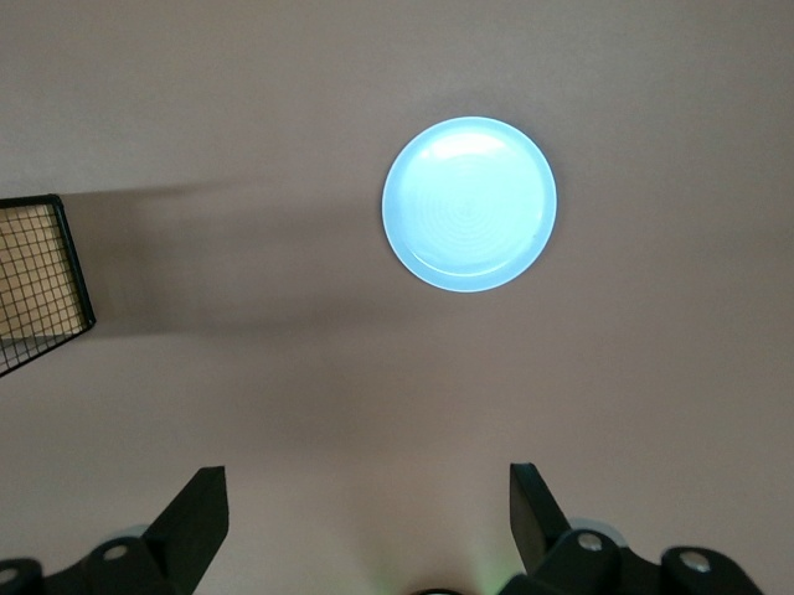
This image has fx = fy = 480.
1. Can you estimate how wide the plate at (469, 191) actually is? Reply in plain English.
The estimated width of the plate at (469, 191) is 7 inches.
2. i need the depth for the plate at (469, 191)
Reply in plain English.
The estimated depth of the plate at (469, 191) from the camera is 21 inches.
